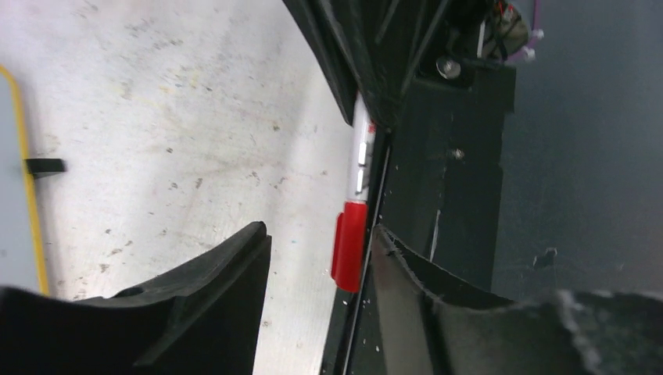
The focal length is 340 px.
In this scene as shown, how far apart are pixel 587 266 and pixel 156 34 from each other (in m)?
0.543

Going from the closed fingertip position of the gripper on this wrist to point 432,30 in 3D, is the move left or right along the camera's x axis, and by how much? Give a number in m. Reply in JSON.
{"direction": "right", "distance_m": 0.051}

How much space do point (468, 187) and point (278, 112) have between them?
22.5cm

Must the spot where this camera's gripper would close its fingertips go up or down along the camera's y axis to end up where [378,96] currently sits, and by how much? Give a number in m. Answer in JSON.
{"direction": "up", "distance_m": 0.058}

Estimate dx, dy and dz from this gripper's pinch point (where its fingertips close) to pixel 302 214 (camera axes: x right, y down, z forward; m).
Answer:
(-0.023, 0.006, 0.195)

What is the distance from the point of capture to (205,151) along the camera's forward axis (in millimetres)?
343

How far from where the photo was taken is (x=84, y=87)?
33.8 centimetres

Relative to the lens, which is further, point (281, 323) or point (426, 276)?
point (281, 323)

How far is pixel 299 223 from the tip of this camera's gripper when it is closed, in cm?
19.5

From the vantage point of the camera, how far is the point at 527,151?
398mm

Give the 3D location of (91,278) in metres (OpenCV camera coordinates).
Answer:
(-0.216, 0.079, 0.303)

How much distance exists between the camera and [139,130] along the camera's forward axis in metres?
0.337

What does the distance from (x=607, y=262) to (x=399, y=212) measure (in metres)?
0.255

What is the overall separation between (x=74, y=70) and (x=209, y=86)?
134mm

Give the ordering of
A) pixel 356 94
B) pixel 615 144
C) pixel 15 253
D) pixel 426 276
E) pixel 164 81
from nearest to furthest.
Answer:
1. pixel 426 276
2. pixel 356 94
3. pixel 15 253
4. pixel 164 81
5. pixel 615 144

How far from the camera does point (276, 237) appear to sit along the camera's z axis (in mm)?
336

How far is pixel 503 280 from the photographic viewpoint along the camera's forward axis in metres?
0.361

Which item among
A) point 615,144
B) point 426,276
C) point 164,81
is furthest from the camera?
point 615,144

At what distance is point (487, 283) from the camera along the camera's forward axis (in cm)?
35.7

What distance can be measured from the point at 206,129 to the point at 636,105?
53.9 centimetres

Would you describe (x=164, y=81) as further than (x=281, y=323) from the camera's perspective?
Yes

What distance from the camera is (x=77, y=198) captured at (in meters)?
0.315

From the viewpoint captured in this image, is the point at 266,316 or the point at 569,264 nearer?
the point at 266,316

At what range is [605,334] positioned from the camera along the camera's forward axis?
0.030 m

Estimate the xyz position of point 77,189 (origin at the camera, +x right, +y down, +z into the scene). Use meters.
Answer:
(-0.239, -0.002, 0.317)

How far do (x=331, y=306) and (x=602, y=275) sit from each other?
0.313 meters

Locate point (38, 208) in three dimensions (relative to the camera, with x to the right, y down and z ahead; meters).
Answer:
(-0.269, 0.016, 0.308)
